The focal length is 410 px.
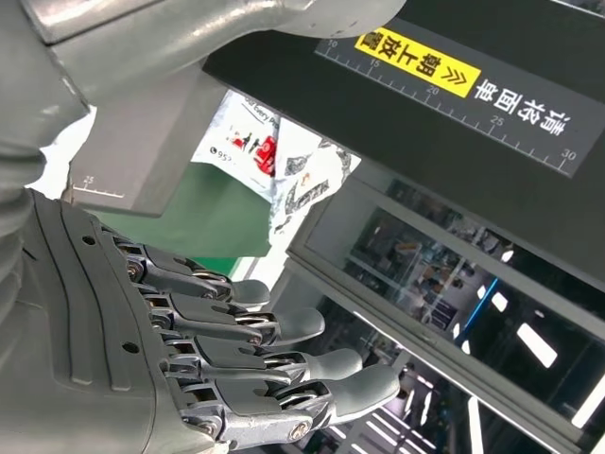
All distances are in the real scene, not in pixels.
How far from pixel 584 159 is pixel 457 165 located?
0.233 ft

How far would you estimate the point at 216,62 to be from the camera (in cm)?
33.1

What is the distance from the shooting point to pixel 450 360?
2.23 m

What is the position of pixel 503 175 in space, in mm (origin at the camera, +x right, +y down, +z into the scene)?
(124, -32, 250)

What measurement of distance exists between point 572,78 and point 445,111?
2.90 inches

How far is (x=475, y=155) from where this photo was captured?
257 millimetres

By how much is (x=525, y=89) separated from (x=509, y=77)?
0.042 feet

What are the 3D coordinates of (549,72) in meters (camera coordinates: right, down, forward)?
(0.151, -0.094, 0.246)

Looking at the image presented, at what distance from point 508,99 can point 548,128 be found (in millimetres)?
30

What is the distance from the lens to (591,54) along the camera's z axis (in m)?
0.24

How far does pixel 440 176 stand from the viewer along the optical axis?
0.26m

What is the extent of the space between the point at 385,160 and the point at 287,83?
96 mm

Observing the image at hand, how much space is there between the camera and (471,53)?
0.861 ft

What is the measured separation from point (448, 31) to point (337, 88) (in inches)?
3.22

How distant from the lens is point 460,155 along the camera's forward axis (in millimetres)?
260

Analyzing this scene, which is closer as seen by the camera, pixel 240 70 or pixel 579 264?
pixel 579 264

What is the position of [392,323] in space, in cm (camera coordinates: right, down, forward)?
(51.8, 55.5, 232.0)

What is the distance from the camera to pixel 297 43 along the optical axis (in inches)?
12.06

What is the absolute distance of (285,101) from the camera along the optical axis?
0.31 metres
